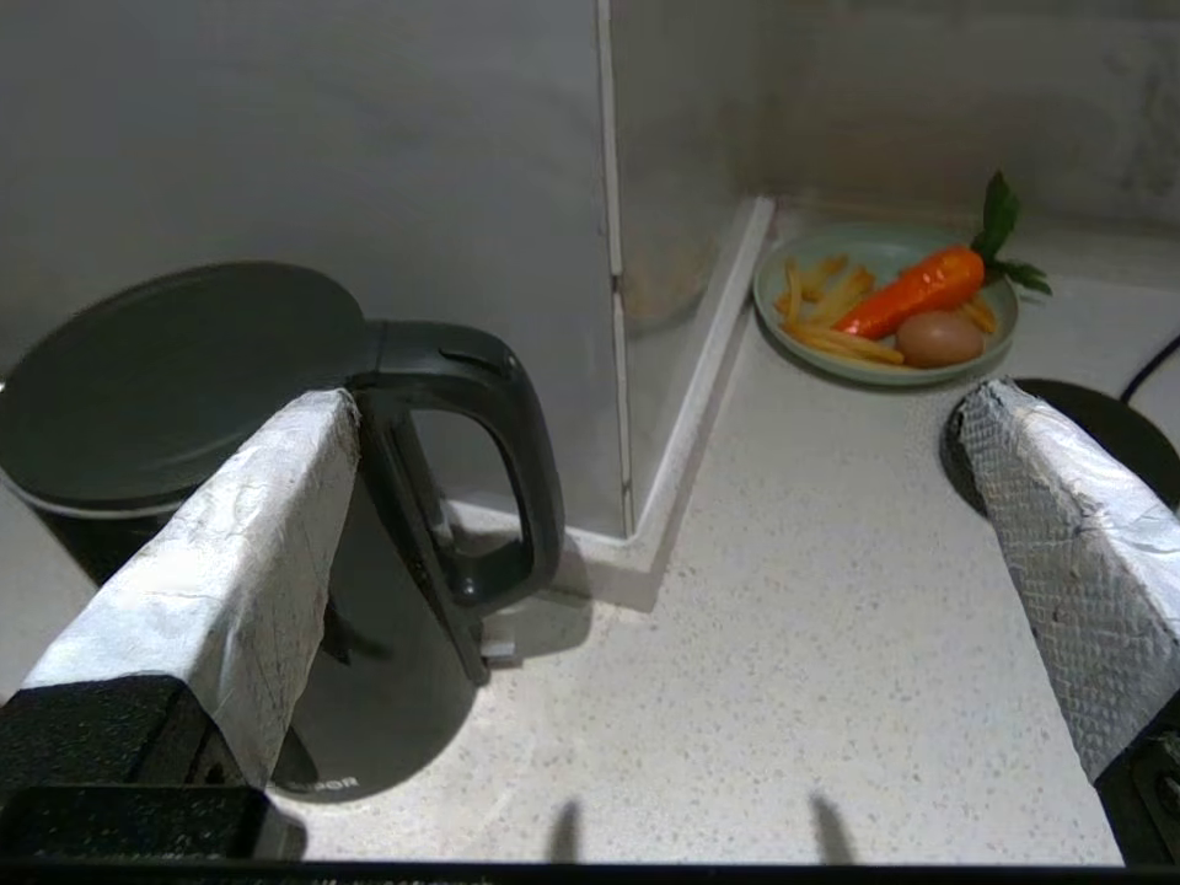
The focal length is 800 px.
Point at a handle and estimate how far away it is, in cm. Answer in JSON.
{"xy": [450, 370], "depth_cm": 28.1}
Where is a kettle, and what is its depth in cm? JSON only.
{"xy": [144, 389], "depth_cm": 26.5}
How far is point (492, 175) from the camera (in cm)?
30.4
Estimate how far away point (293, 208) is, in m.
0.34
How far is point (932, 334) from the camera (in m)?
0.57
